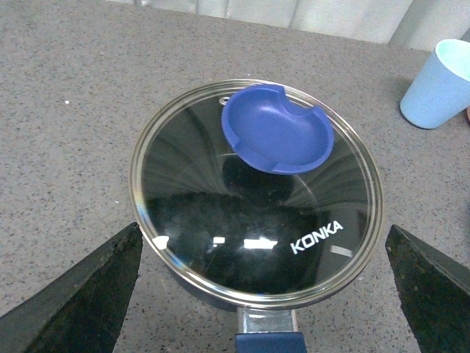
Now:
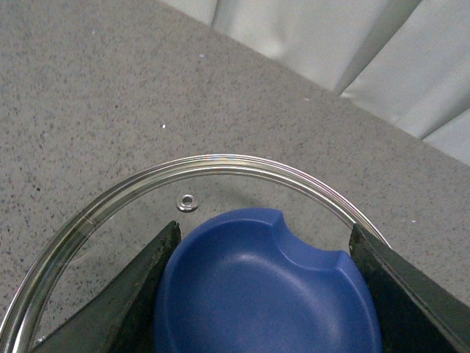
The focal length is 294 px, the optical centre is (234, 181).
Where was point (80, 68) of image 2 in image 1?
out of view
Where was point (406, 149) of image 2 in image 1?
[211, 29]
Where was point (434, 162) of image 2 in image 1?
[238, 32]
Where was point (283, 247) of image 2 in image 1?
moved
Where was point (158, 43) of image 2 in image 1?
out of view
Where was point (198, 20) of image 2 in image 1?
out of view
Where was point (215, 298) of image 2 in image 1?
moved
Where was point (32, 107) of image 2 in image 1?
out of view
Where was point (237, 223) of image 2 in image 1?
moved
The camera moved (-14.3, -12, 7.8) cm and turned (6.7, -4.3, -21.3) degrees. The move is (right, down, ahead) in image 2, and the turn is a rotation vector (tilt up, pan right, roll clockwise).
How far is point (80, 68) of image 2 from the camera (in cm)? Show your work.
Same point in image 1: out of view, so can't triangulate
Estimated depth ~ 28.2 cm
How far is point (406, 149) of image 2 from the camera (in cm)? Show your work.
Same point in image 1: (211, 29)
Lens distortion: small
With the camera's turn undone = (211, 29) rotated by (-6.7, 4.3, 21.3) degrees = (281, 75)
Parallax in x = 281 - 406 = -125 px
Pixels from centre = 281 - 234 = 47 px
Depth = (focal length * move right - pixels from centre * move ahead) / parallax = (294 * (-14.3) - 47 * 7.8) / (-125) = (-4204.2 - 366.6) / (-125) = -4570.8 / (-125) = 36.6 cm
